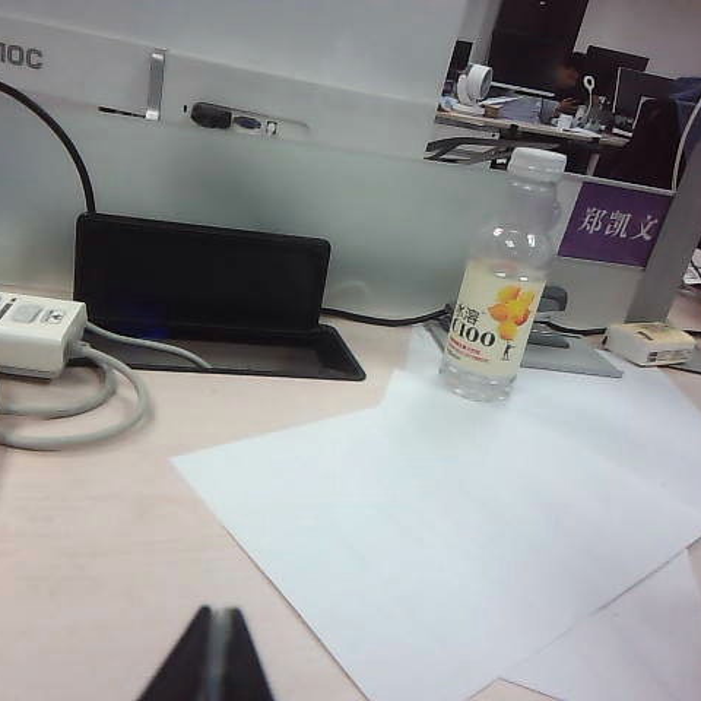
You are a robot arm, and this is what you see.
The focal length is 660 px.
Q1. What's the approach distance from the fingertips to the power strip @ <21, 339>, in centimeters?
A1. 33.7 centimeters.

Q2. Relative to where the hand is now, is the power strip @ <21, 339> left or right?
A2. Left.

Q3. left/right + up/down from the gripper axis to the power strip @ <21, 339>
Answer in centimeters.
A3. 17.4 centimeters left, 13.4 centimeters down.

